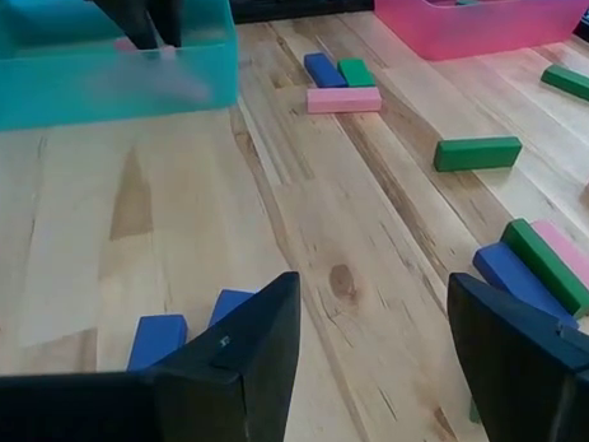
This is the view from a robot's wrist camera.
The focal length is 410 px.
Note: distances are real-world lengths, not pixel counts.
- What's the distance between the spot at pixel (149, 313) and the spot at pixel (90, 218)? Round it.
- approx 11 cm
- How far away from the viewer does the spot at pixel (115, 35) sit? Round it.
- Depth: 53 cm.
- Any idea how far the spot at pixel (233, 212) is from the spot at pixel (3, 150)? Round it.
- They're about 23 cm apart.
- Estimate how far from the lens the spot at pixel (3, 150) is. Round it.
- It's 40 cm away.
